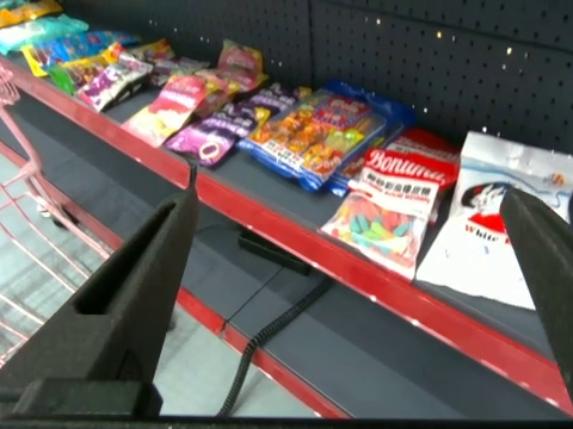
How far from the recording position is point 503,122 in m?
0.549

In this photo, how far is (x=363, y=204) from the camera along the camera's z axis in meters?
0.486

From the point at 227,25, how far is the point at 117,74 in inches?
9.32

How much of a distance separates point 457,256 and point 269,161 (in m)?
0.285

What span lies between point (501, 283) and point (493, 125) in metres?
0.274

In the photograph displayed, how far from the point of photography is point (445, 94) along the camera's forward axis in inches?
22.97

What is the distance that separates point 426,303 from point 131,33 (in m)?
1.007

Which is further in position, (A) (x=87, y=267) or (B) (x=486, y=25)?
(A) (x=87, y=267)

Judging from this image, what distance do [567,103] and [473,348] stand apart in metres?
0.341

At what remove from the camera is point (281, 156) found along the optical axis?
1.836ft

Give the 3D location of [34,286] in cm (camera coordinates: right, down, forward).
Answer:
(-67.9, 19.6, 113.3)

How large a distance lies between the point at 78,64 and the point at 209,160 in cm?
47.1

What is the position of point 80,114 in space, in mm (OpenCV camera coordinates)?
(-391, -192, 793)

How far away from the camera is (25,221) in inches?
51.00

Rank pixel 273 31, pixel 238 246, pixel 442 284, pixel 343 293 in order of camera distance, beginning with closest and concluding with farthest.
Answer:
pixel 442 284, pixel 273 31, pixel 343 293, pixel 238 246

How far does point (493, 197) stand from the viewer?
43.8 cm

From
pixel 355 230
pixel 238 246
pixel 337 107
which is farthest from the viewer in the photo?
pixel 238 246

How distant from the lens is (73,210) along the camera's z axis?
48.45 inches

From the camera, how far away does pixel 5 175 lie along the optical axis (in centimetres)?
150.1

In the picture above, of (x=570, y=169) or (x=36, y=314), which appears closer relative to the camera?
(x=570, y=169)

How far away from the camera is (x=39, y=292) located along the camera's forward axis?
1.113 metres

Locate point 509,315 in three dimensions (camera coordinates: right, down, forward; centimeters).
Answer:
(23.2, 10.5, 39.0)

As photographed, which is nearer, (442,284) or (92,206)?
(442,284)
